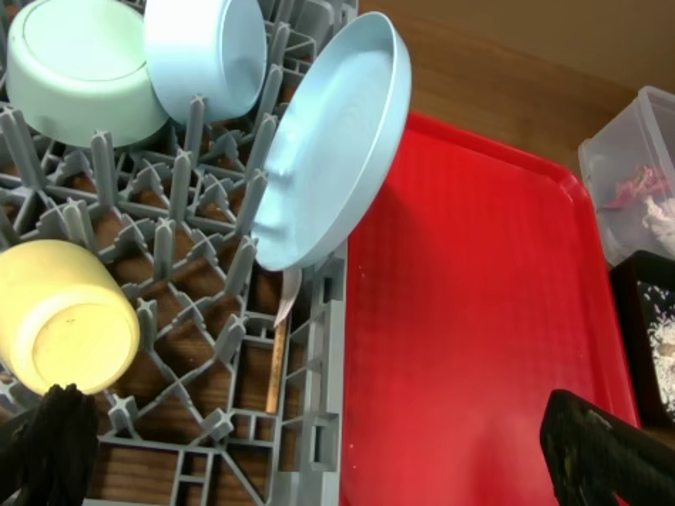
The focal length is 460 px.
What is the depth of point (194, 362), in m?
0.335
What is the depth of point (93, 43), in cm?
31.4
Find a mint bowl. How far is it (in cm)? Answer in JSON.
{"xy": [83, 64], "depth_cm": 30.4}
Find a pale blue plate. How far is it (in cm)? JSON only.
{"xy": [335, 136], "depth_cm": 35.0}
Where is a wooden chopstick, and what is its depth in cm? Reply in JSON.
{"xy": [275, 371], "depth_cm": 33.4}
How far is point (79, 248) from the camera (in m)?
0.279
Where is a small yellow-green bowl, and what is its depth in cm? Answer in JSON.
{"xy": [56, 314], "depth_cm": 21.0}
